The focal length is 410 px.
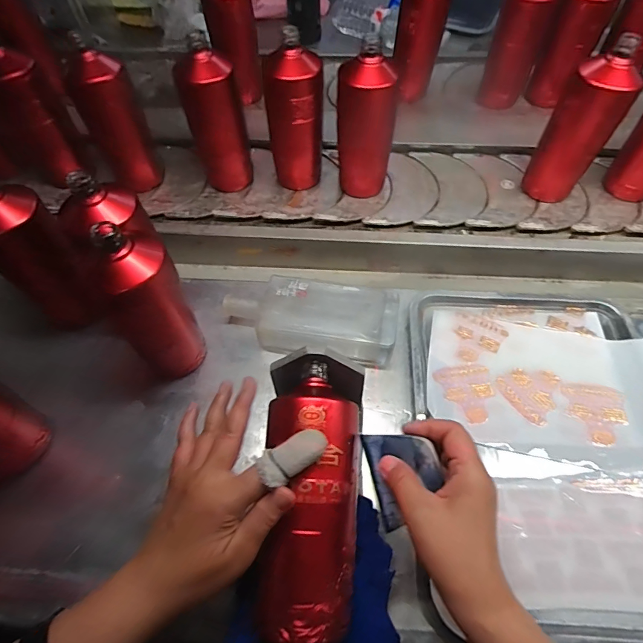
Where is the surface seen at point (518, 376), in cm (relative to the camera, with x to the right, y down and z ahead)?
(24.2, 6.7, 50.2)

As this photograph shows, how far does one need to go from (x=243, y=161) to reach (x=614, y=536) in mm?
669

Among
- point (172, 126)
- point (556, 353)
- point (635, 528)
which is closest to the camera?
point (635, 528)

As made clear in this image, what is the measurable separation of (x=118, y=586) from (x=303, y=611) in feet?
0.44

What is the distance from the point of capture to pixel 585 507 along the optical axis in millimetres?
417

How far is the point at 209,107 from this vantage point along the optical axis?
23.33 inches

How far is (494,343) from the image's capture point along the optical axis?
1.722ft

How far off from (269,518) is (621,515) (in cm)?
36.2

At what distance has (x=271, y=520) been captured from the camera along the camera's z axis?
301 mm

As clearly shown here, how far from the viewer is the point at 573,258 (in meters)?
0.59

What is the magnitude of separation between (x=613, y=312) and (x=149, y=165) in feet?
2.34

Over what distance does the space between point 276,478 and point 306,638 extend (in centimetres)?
11.0

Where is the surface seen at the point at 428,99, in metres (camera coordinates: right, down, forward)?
(0.212, -0.440, 0.810)

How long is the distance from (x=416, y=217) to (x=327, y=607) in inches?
19.97

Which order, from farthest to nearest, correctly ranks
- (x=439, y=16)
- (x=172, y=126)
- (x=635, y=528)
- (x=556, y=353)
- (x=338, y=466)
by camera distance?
1. (x=172, y=126)
2. (x=439, y=16)
3. (x=556, y=353)
4. (x=635, y=528)
5. (x=338, y=466)

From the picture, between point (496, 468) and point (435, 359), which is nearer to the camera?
point (496, 468)

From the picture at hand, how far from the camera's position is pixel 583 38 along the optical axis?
665 millimetres

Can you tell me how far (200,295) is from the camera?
0.59 metres

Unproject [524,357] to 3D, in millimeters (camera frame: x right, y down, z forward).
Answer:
(254, 45, 513)

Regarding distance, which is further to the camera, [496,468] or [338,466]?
[496,468]

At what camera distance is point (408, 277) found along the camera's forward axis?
2.097ft

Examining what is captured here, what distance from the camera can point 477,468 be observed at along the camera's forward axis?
29.6 cm

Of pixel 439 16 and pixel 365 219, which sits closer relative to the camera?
pixel 365 219
